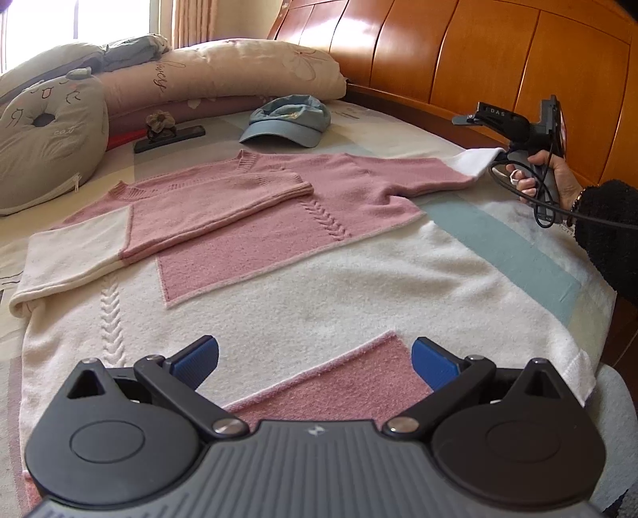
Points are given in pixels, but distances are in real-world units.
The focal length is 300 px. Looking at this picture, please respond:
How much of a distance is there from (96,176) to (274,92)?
53.1 centimetres

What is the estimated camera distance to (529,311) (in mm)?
224

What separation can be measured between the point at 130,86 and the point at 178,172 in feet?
1.26

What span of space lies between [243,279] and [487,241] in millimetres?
275

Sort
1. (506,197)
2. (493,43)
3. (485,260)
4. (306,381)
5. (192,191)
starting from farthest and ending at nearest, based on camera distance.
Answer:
(493,43), (506,197), (192,191), (485,260), (306,381)

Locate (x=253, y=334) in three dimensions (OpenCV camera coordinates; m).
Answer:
(-0.044, 0.045, 0.200)

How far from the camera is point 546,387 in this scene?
0.07 metres

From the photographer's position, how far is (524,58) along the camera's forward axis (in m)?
0.43

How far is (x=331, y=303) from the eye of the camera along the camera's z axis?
9.02 inches

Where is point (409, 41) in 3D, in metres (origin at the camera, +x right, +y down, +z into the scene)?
(0.281, -0.691, 0.671)

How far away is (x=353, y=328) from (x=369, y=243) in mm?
104

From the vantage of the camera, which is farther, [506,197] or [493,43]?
[493,43]

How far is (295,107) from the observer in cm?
55.6

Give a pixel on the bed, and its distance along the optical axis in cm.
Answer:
(518, 255), 29.7 cm

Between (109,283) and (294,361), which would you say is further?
(109,283)

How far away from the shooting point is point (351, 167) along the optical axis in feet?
1.37

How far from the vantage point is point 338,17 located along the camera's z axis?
87.0cm

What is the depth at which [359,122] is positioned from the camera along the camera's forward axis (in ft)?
2.24
